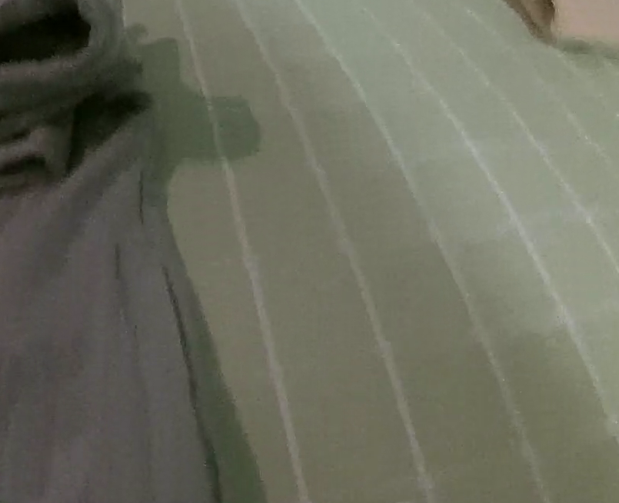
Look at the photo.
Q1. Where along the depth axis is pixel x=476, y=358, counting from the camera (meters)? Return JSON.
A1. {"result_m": 0.203}

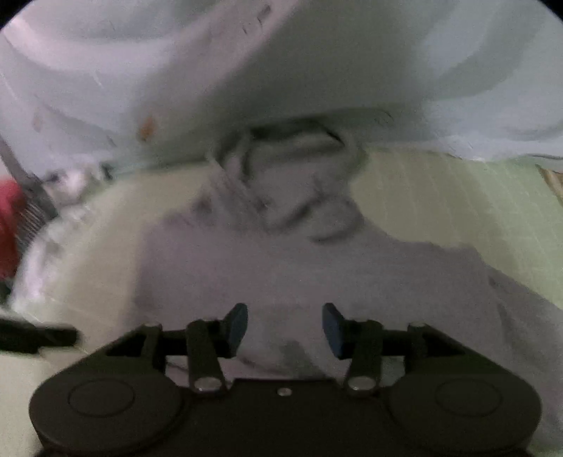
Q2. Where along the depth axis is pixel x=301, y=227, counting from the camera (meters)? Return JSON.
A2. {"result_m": 0.277}

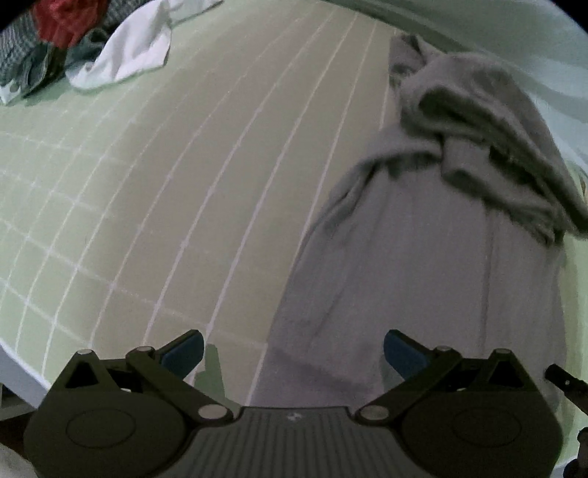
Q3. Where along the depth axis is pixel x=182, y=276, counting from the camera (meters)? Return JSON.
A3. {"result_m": 0.169}

